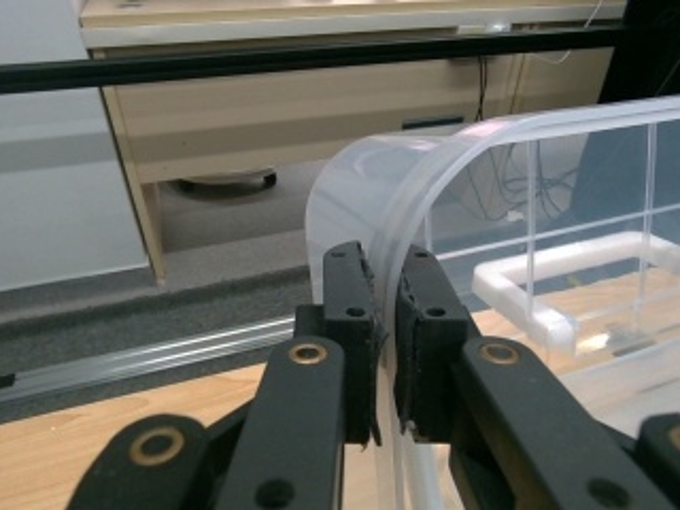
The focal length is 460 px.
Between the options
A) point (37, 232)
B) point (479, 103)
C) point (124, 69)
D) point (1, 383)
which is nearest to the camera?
point (124, 69)

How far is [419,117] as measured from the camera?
1.408 m

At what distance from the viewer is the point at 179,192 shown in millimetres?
1843

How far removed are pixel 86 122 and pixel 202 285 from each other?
556 mm

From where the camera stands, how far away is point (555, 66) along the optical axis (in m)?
1.442

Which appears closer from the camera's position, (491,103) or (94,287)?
(94,287)

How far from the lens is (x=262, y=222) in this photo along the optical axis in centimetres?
168.6

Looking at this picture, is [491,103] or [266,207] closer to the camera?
[491,103]

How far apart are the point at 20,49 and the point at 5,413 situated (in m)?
0.797

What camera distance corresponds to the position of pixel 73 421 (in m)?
0.344

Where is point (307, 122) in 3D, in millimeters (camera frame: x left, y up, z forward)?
(93, 374, 1297)

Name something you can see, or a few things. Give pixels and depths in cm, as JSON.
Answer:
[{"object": "pale wooden cabinet", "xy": [302, 105], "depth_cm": 126.6}, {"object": "black crossbar", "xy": [228, 66], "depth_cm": 83.7}]

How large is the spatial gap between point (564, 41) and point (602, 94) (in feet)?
1.066

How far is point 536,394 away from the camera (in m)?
0.065

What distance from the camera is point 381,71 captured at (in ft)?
4.212

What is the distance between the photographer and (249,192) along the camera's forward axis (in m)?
1.851

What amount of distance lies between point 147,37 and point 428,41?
62.3cm

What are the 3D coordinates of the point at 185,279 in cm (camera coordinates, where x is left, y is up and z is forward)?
(48.1, -7.6, 142.5)
